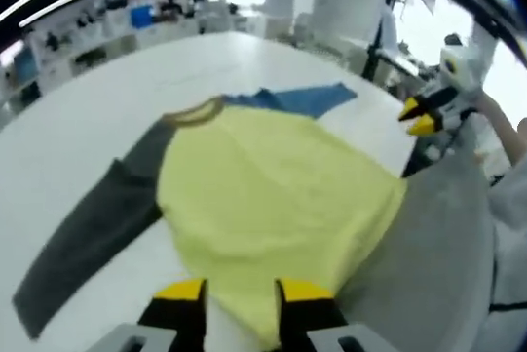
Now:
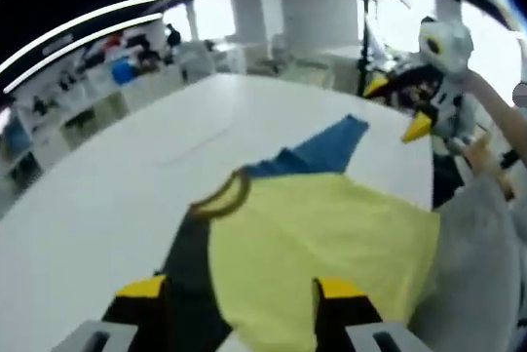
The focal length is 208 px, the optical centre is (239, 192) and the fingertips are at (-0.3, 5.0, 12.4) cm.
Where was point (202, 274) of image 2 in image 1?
[152, 166]
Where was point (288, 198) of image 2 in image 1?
[255, 125]
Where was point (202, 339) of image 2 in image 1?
[132, 221]
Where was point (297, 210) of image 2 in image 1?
[259, 134]
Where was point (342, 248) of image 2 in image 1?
[295, 176]
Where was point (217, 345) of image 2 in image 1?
[144, 228]
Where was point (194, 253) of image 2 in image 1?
[152, 148]
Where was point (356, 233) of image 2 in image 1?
[313, 168]
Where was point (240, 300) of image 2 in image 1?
[180, 194]
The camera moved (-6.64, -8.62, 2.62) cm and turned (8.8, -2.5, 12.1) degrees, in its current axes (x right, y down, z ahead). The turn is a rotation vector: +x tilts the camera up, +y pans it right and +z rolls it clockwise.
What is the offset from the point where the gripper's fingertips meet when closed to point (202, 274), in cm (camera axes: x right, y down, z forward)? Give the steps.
Match in image 1: (152, 166)
Lens distortion: too large to triangulate
Depth: about 28.4 cm
Right of the camera: about -5.5 cm
Down from the camera: about 12.1 cm
From the fingertips = (right, down, depth) - fingertips = (-5.5, 12.1, 28.4) - (-0.3, 5.0, 12.4) = (-5.2, 7.1, 16.0) cm
If I closed now, would that point be between the fingertips? no
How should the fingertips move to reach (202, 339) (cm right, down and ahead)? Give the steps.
Match in image 1: (132, 221)
Lens distortion: too large to triangulate
Depth: about 21.6 cm
Right of the camera: about -4.9 cm
Down from the camera: about 19.1 cm
From the fingertips = (right, down, depth) - fingertips = (-4.9, 19.1, 21.6) - (-0.3, 5.0, 12.4) = (-4.6, 14.1, 9.2) cm
If I closed now, would that point be between the fingertips? no
